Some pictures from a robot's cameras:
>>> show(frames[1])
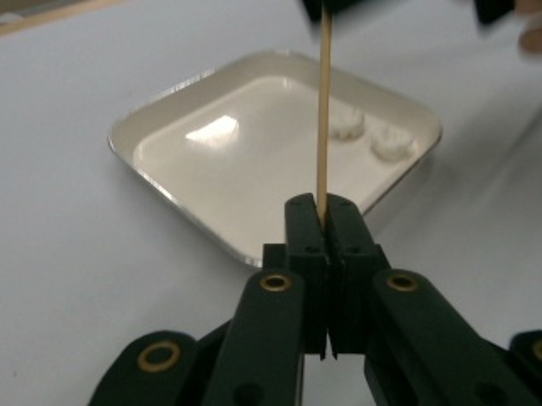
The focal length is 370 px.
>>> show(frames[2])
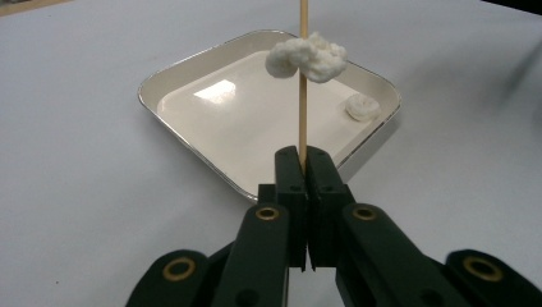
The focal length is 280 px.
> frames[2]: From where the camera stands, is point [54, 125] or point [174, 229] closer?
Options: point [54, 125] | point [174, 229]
point [174, 229]
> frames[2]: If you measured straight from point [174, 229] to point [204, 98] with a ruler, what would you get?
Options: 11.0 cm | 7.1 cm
11.0 cm
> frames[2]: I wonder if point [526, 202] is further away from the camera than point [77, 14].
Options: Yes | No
No
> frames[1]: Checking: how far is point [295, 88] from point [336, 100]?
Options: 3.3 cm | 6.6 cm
3.3 cm
